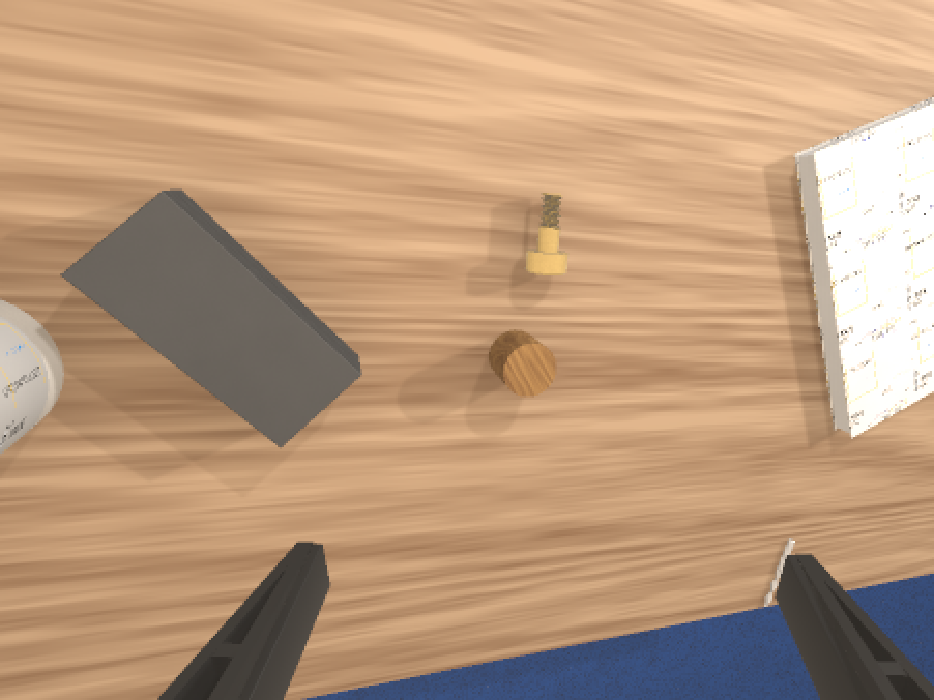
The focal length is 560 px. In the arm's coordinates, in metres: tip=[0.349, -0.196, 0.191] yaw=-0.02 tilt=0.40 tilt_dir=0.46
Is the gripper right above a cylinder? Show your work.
Cylinder: at (522, 363)
Where the gripper would land: (405, 315)
Error right in the image ~ 0.056 m
Error up in the image ~ -0.023 m
Image right, in the arm's axes = (cos(yaw), sin(yaw)) = (cos(-0.02), sin(-0.02)) = (1.000, -0.020)
Image up, in the arm's axes = (-sin(yaw), cos(yaw)) = (0.020, 1.000)
Move = error right * image right + error up * image up = 0.056 * (1.000, -0.020) + (-0.023) * (0.020, 1.000) = (0.056, -0.024) m
Goal = tip + move = (0.349, -0.196) + (0.056, -0.024) = (0.405, -0.220) m
Length of the move = sqrt(0.056**2 + (-0.024)**2) = 0.061 m
Lined up (within 0.02 m)? 0.061 >= 0.02, so no
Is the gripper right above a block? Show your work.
Block: at (218, 315)
Where the gripper would land: (405, 315)
Error right in the image ~ -0.082 m
Error up in the image ~ 0.012 m
Image right, in the arm's axes = (cos(yaw), sin(yaw)) = (cos(-0.02), sin(-0.02)) = (1.000, -0.020)
Image up, in the arm's axes = (-sin(yaw), cos(yaw)) = (0.020, 1.000)
Move = error right * image right + error up * image up = -0.082 * (1.000, -0.020) + 0.012 * (0.020, 1.000) = (-0.082, 0.014) m
Goal = tip + move = (0.349, -0.196) + (-0.082, 0.014) = (0.267, -0.182) m
Length of the move = sqrt((-0.082)**2 + 0.014**2) = 0.083 m
Lined up (within 0.02 m)? 0.083 >= 0.02, so no
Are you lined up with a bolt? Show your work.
Bolt: at (547, 241)
Where the gripper would land: (405, 315)
Error right in the image ~ 0.074 m
Error up in the image ~ 0.039 m
Image right, in the arm's axes = (cos(yaw), sin(yaw)) = (cos(-0.02), sin(-0.02)) = (1.000, -0.020)
Image up, in the arm's axes = (-sin(yaw), cos(yaw)) = (0.020, 1.000)
Move = error right * image right + error up * image up = 0.074 * (1.000, -0.020) + 0.039 * (0.020, 1.000) = (0.075, 0.038) m
Goal = tip + move = (0.349, -0.196) + (0.075, 0.038) = (0.424, -0.158) m
Length of the move = sqrt(0.075**2 + 0.038**2) = 0.084 m
Lined up (within 0.02 m)? 0.084 >= 0.02, so no
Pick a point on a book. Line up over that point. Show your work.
Book: at (899, 253)
Where the gripper would land: (405, 315)
Error right in the image ~ 0.337 m
Error up in the image ~ 0.027 m
Image right, in the arm's axes = (cos(yaw), sin(yaw)) = (cos(-0.02), sin(-0.02)) = (1.000, -0.020)
Image up, in the arm's axes = (-sin(yaw), cos(yaw)) = (0.020, 1.000)
Move = error right * image right + error up * image up = 0.337 * (1.000, -0.020) + 0.027 * (0.020, 1.000) = (0.338, 0.020) m
Goal = tip + move = (0.349, -0.196) + (0.338, 0.020) = (0.687, -0.176) m
Length of the move = sqrt(0.338**2 + 0.020**2) = 0.339 m
Lined up to begin with (within 0.02 m)? 0.339 >= 0.02, so no
